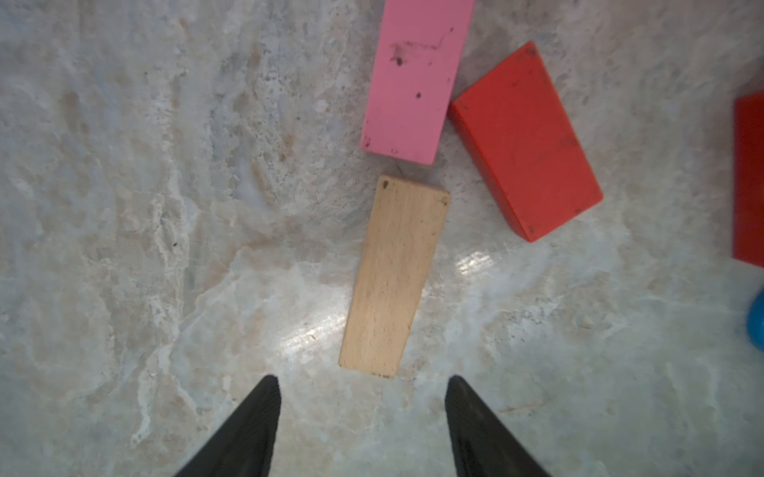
Operator: An instruction says 'move ___ from the wood block near (394, 276) to reach the red block near (525, 139)' in the camera's view. Which word would make it wrong, left or right?
Robot: left
Operator: If the arm must approach the red block near (525, 139) from the side without crossing over the wood block near (394, 276) in the image, should it come from the left or right?
Robot: right
